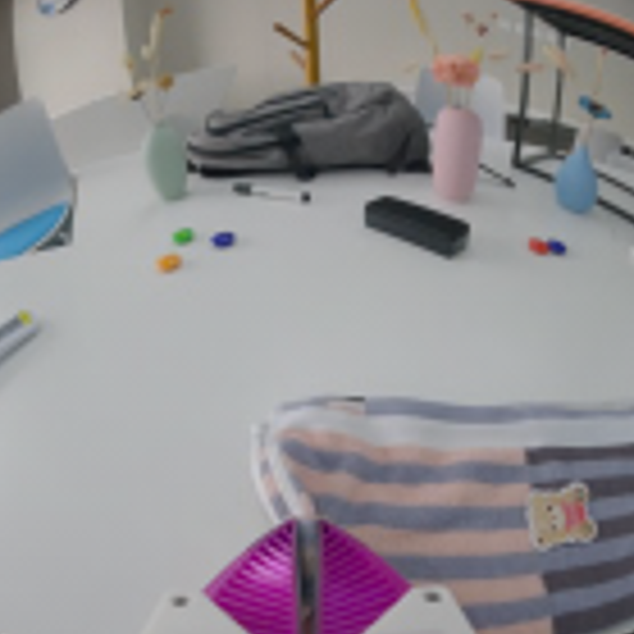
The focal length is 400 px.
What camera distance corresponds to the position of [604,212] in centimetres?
65.3

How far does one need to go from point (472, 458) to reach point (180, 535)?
0.600 ft

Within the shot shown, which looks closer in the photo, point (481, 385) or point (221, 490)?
point (221, 490)

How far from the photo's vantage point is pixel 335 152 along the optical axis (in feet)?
2.208

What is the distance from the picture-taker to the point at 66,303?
411 millimetres

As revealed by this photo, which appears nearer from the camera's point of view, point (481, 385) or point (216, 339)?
point (481, 385)

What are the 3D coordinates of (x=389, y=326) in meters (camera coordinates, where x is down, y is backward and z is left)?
(0.007, -0.348, -0.064)

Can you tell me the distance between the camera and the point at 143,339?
1.134ft

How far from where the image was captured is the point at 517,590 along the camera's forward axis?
0.486 feet

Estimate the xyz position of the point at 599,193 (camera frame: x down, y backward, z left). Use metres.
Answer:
(-0.327, -0.747, -0.677)

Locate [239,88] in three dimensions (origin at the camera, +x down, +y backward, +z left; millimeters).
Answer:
(-1602, -2399, 517)

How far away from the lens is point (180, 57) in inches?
87.37

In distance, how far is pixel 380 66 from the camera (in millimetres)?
2280

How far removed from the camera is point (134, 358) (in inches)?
12.85

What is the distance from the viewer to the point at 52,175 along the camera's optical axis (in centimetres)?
94.8

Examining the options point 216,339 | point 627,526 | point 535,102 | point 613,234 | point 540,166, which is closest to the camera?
point 627,526

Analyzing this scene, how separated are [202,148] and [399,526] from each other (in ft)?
2.334

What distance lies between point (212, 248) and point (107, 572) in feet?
1.283

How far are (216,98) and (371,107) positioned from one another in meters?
1.035

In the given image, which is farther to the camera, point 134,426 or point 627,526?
point 134,426

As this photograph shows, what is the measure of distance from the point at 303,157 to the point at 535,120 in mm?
2270

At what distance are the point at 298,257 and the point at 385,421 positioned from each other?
0.260m

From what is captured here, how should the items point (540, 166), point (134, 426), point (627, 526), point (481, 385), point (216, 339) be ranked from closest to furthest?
point (627, 526)
point (134, 426)
point (481, 385)
point (216, 339)
point (540, 166)
